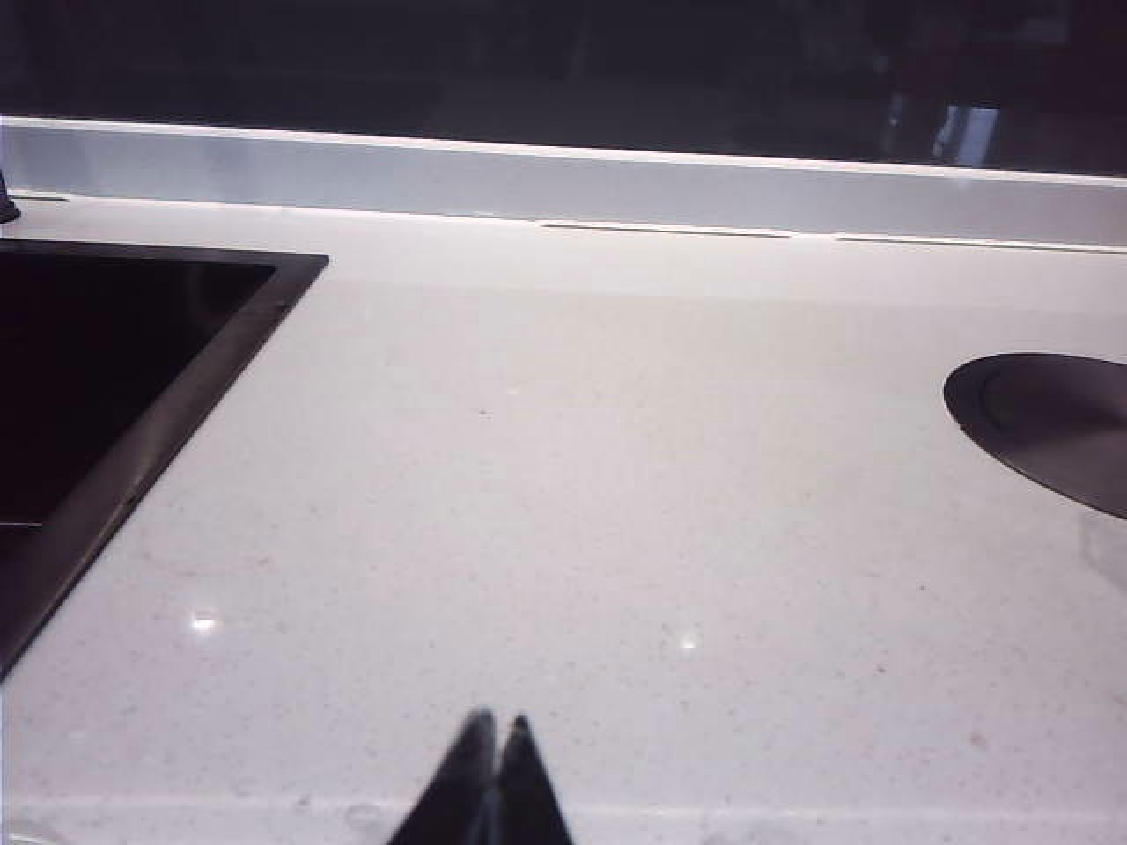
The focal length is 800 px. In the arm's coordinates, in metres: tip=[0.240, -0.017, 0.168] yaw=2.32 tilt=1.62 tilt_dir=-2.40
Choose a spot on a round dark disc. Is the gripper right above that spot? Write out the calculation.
Round dark disc: at (1048, 423)
Going straight down, the gripper lands: below the picture
Error right in the picture ≈ 0.231 m
Error up in the picture ≈ 0.271 m
Picture right, in the arm's axes = (cos(yaw), sin(yaw)) = (cos(2.32), sin(2.32)) = (-0.681, 0.732)
Picture up, in the arm's axes = (-sin(yaw), cos(yaw)) = (-0.732, -0.681)
Move = error right · picture right + error up · picture up = 0.231 · (-0.681, 0.732) + 0.271 · (-0.732, -0.681) = (-0.356, -0.015) m
New position = tip + move = (0.240, -0.017) + (-0.356, -0.015) = (-0.116, -0.032) m
Length of the move = √((-0.356)² + (-0.015)²) = 0.356 m
Lined up (within 0.02 m)? 0.356 ≥ 0.02, so no
